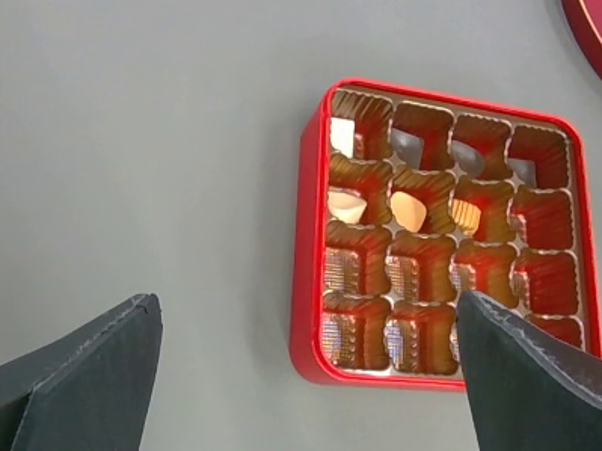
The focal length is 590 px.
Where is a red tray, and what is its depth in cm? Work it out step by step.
Location: (307, 261)
Opposite edges: (444, 390), (459, 99)
Apparent size = sqrt((459 - 444)**2 + (390 - 99)**2) = 291 px
True size ~ 18.5 cm
Distance from the camera = focal length * true size / apparent size = 590 * 18.5 / 291 = 37.5 cm
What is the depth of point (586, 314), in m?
0.37
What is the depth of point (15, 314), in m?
0.33
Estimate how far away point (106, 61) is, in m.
0.39
